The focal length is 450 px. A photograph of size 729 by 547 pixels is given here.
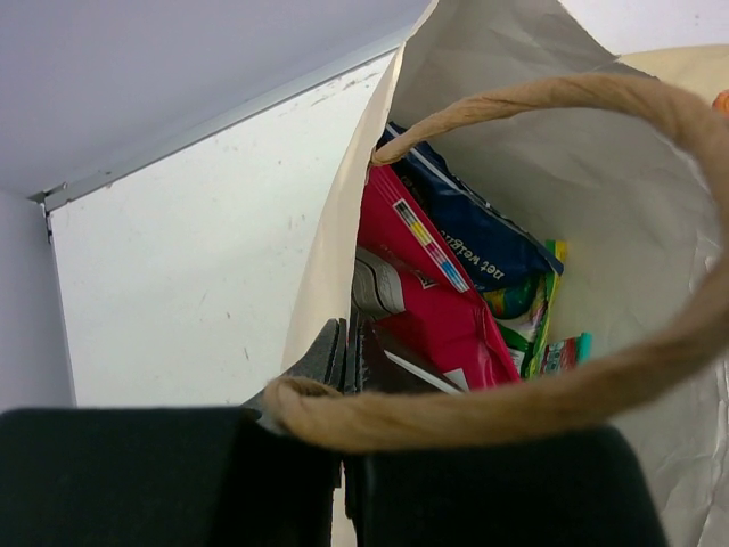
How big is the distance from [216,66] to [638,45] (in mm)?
452

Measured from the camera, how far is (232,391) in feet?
1.513

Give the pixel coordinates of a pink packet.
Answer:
[442,325]

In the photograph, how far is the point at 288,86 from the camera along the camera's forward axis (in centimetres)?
53.7

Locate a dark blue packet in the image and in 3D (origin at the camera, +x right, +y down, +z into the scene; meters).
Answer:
(478, 245), at (0.067, -0.020, 0.278)

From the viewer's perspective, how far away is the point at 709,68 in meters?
0.382

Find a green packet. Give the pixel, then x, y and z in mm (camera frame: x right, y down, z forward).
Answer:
[531,305], at (111, 20, 308)

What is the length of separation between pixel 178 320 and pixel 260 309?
0.100 metres

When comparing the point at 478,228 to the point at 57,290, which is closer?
the point at 478,228

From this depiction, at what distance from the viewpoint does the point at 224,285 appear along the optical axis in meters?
0.491

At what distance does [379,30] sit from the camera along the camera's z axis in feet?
1.701

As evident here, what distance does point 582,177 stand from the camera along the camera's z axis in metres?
0.240

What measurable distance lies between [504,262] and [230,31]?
387mm

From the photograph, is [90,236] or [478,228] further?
[90,236]

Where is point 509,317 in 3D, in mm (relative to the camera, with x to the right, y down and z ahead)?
(97, 28, 312)

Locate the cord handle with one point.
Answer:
(570, 401)

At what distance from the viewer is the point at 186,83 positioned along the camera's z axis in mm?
509

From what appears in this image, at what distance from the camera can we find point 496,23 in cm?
16.7

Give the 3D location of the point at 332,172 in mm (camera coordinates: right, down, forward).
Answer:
(-44, -116, 492)

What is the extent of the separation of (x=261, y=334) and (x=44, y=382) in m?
0.274

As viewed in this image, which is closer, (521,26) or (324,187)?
(521,26)
